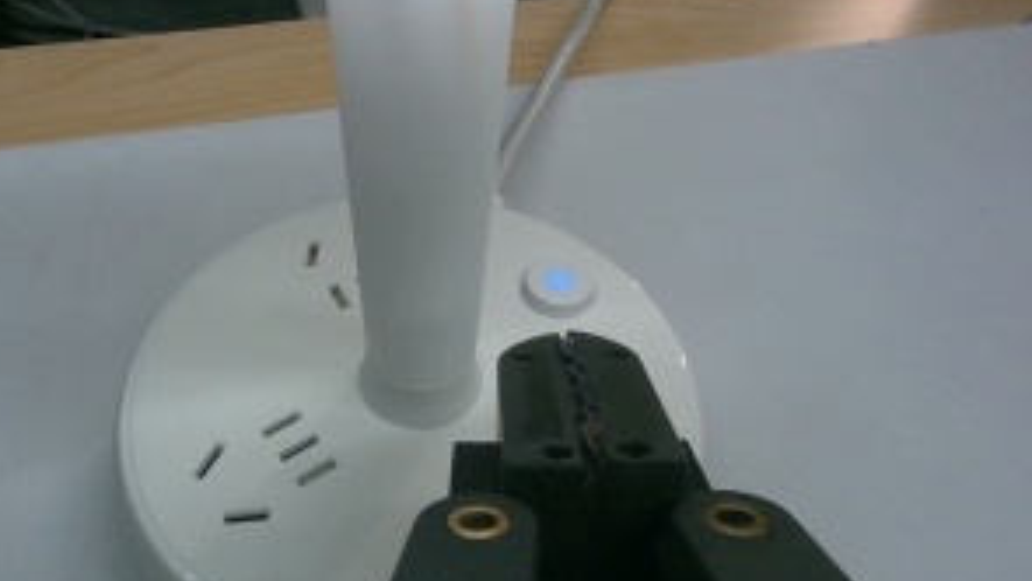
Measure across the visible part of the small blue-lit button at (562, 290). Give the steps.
Physical size ≈ 1.6 cm
Endpoints: (522, 290), (592, 290)
Apparent size = 592 − 522 = 70 px
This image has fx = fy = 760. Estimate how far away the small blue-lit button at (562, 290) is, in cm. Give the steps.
Distance from the camera = focal length × physical size ÷ apparent size = 760 × 1.6 ÷ 70 = 17.4 cm
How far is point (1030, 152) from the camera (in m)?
0.273
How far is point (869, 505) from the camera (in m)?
0.179
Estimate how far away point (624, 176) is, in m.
0.247
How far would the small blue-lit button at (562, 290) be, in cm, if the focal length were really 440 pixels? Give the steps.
Distance from the camera = focal length × physical size ÷ apparent size = 440 × 1.6 ÷ 70 = 10.1 cm
